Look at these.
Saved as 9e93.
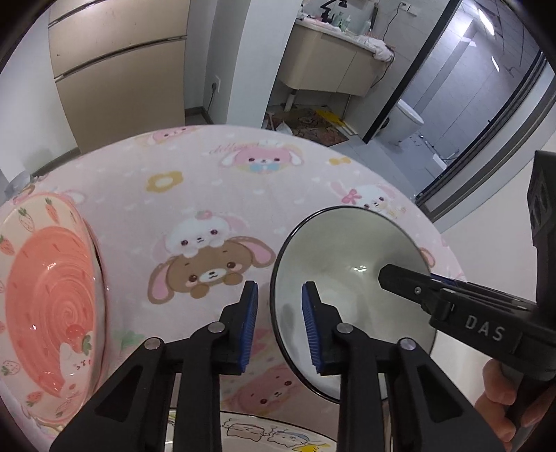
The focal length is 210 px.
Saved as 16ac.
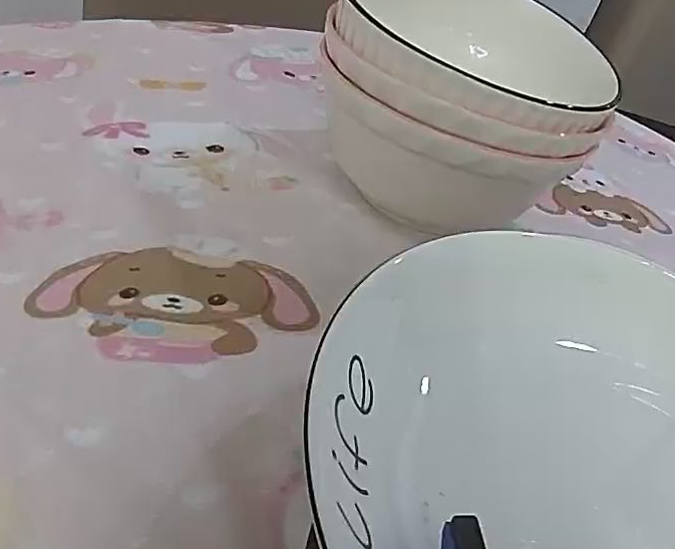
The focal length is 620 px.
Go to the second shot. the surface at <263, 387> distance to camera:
18.7 centimeters
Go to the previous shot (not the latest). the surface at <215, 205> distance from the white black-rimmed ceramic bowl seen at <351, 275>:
12.6 centimeters
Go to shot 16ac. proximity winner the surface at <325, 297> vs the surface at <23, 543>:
the surface at <23, 543>
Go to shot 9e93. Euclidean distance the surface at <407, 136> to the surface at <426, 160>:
59.6 centimeters
